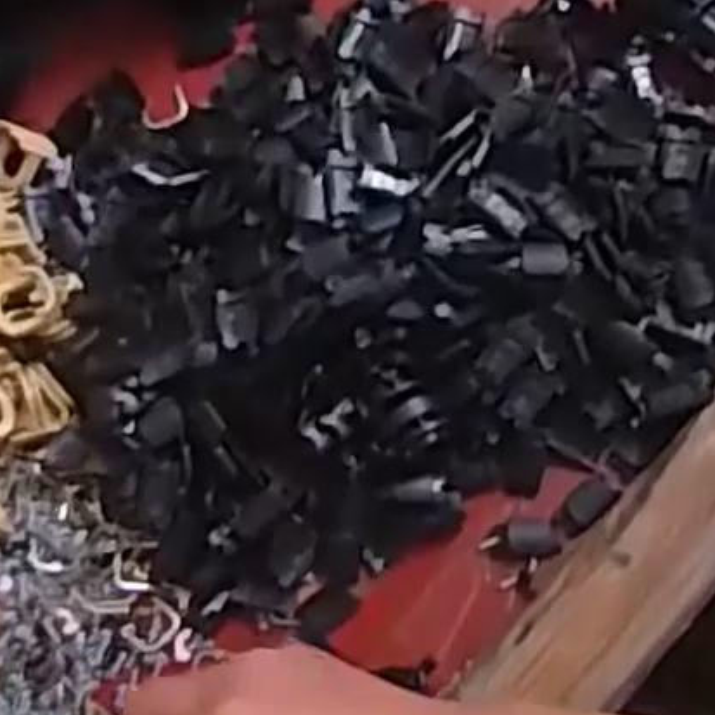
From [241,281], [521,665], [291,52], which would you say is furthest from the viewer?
[291,52]

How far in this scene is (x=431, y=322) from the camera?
0.397 metres

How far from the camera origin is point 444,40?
0.445 meters

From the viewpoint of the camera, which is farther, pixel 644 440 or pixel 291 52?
pixel 291 52

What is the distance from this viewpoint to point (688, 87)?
43.2cm

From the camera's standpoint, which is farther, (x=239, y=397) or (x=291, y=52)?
(x=291, y=52)

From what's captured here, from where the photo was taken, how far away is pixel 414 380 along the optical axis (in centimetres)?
39.4

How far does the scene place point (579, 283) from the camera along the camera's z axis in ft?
1.294

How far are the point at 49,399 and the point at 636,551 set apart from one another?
0.724ft

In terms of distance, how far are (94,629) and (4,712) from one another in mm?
43

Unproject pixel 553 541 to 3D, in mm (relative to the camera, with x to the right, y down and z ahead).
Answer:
(71, 67, 396)

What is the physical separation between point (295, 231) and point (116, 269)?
0.073 meters

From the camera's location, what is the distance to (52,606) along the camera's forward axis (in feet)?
1.340

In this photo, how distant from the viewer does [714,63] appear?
42.4cm

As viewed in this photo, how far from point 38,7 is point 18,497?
204 millimetres

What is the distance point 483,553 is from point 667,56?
0.201 metres

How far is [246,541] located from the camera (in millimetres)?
404

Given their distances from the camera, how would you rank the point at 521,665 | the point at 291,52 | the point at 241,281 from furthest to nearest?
the point at 291,52 → the point at 241,281 → the point at 521,665

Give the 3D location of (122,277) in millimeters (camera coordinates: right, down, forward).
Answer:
(-88, -29, 429)

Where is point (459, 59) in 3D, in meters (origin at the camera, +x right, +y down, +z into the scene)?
(0.040, -0.114, 0.441)

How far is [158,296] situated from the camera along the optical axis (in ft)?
1.370

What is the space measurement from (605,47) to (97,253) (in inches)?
8.32
